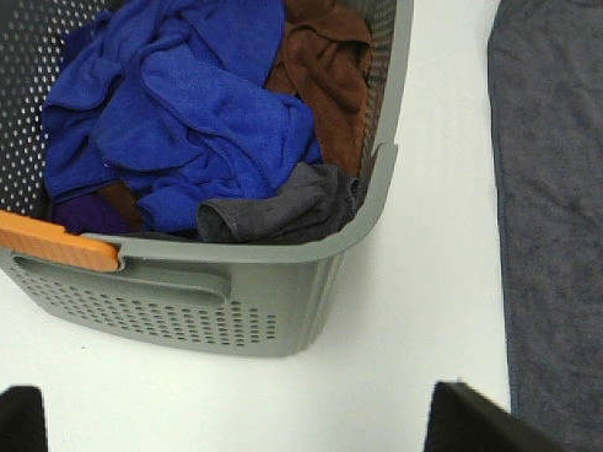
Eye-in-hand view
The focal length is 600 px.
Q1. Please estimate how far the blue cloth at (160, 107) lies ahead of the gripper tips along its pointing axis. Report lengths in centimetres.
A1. 36.8 centimetres

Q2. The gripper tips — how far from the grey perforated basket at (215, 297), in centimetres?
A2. 21.4 centimetres

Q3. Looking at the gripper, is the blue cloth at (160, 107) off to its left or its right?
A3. left

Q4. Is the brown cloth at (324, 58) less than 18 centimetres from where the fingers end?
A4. no

